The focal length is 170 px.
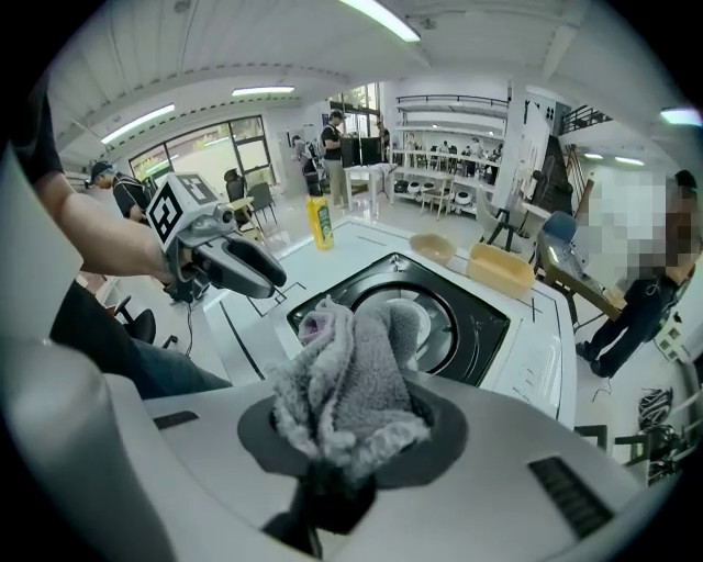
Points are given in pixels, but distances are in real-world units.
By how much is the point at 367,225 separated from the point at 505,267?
456 mm

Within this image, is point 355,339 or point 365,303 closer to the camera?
point 355,339

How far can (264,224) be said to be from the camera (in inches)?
121.78

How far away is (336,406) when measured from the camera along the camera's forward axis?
6.5 centimetres

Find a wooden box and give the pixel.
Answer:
[499, 269]

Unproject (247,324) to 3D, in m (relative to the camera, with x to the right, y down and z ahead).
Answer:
(-0.227, 0.086, 0.314)

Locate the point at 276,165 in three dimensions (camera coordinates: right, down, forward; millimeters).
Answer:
(-2266, -3446, 3945)

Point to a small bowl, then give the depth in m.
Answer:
(431, 247), 0.421 m

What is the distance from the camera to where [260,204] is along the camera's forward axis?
8.237 feet

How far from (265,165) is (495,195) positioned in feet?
18.780

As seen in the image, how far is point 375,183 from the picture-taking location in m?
2.540

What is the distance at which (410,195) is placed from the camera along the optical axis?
3084 millimetres

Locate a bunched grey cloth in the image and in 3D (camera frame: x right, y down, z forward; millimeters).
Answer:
(353, 372), at (-1, 39, 69)

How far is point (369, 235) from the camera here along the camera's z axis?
0.531 m

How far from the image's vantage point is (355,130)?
4.671 m

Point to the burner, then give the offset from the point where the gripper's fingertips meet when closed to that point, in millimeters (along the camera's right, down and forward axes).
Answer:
(462, 308), offset (150, -20, 89)

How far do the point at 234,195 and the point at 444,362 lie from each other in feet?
9.930

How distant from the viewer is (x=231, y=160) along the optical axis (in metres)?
3.226

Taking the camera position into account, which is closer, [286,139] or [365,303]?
[365,303]

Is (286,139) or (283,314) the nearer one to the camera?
(283,314)

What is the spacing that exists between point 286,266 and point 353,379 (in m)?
0.437
